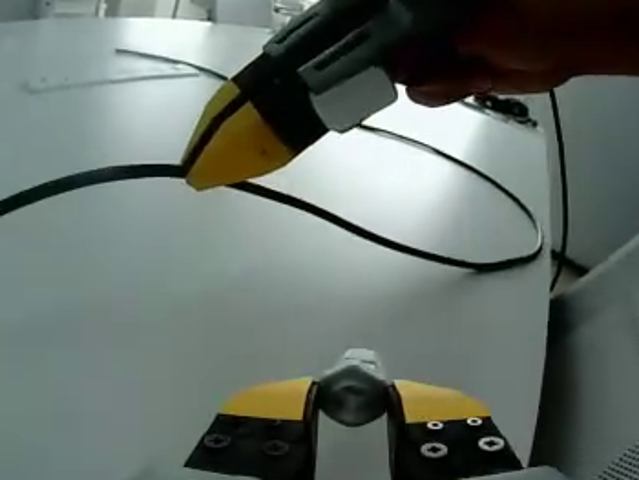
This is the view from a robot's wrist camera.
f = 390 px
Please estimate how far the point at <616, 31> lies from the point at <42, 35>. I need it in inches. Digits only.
35.7

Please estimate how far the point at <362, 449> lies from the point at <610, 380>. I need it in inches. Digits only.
8.1

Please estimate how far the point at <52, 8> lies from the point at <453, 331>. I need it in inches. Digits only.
127.0

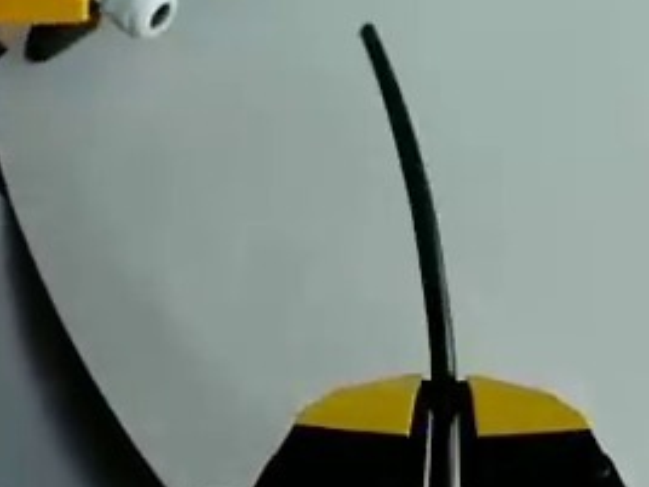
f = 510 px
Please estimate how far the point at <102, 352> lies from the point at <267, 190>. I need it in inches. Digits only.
5.4

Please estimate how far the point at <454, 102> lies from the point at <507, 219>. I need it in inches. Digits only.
3.9

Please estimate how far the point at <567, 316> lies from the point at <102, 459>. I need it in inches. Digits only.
9.5

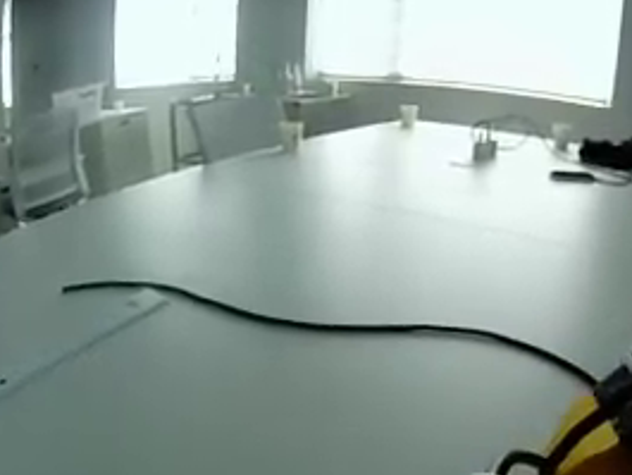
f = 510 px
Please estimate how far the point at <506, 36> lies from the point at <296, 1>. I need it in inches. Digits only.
57.4

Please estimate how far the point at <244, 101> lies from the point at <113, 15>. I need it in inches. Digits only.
157.2

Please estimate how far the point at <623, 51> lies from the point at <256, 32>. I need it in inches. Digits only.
95.8

